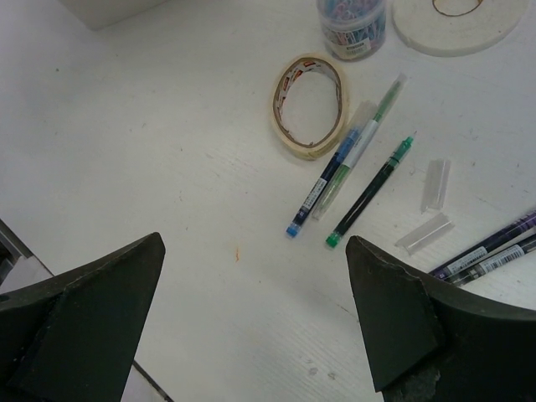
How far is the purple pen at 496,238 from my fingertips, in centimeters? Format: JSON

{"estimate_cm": 19.9}

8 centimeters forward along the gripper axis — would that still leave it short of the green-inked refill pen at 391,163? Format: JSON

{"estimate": true}

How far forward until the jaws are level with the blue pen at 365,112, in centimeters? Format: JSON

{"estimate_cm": 17.3}

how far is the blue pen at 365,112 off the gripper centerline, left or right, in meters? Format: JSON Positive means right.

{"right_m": 0.094}

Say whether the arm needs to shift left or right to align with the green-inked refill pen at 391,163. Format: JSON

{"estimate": "right"}

